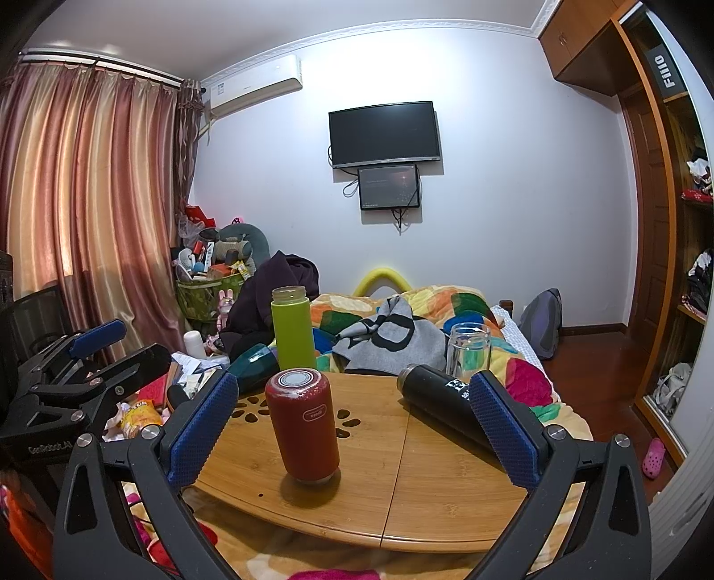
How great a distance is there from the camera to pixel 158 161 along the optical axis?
1654mm

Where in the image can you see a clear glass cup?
(467, 350)

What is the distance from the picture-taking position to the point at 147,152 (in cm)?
151.7

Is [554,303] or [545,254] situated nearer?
[554,303]

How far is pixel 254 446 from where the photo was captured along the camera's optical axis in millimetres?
312

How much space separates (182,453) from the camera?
0.065 metres

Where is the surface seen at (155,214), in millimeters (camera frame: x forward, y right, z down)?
(1702, -1534, -642)

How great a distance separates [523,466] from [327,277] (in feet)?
6.694

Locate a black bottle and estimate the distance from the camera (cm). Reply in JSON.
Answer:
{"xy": [440, 404], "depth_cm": 32.5}

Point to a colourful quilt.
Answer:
(424, 312)

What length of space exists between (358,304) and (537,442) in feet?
3.660

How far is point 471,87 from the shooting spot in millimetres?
1411

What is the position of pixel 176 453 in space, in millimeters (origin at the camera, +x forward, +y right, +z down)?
(62, -53, 48)

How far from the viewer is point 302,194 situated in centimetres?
194.7

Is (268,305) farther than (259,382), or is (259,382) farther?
(268,305)

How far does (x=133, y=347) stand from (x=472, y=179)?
259.0cm

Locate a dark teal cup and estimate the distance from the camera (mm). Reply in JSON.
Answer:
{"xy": [255, 366], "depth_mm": 453}

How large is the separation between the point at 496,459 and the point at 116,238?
7.185 feet

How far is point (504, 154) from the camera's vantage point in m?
1.507

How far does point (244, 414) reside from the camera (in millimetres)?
387

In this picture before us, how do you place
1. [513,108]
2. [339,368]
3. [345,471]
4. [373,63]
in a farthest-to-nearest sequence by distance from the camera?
[373,63], [513,108], [339,368], [345,471]
